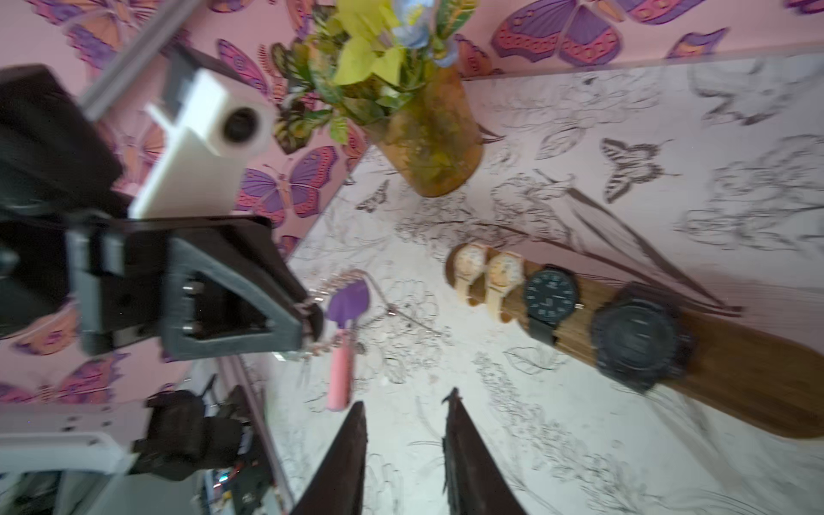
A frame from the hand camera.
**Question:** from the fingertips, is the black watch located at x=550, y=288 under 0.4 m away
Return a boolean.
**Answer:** true

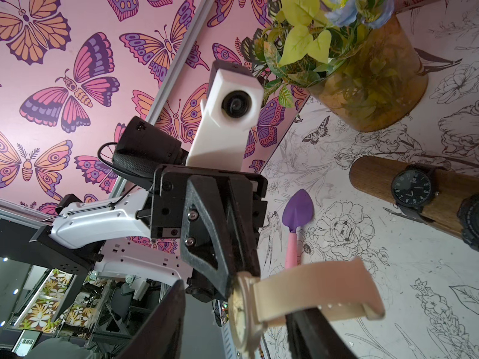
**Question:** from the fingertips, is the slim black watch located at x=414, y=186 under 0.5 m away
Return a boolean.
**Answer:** true

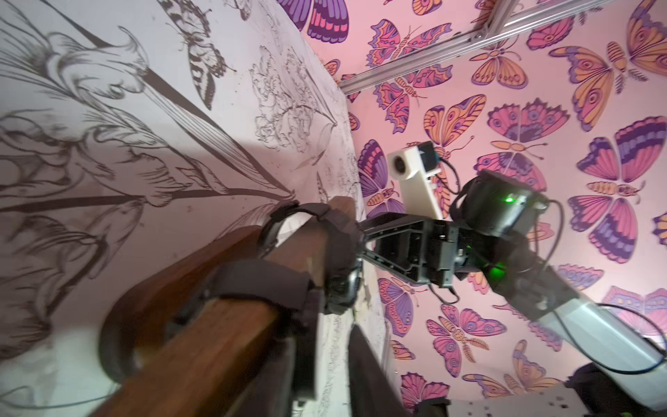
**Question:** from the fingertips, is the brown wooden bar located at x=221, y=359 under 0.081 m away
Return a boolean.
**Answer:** true

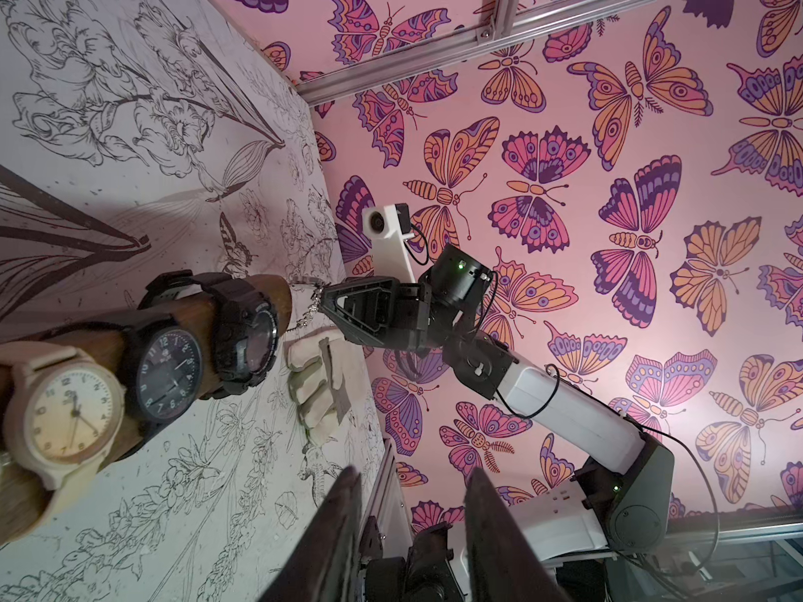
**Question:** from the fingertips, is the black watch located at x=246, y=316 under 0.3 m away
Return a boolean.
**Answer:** true

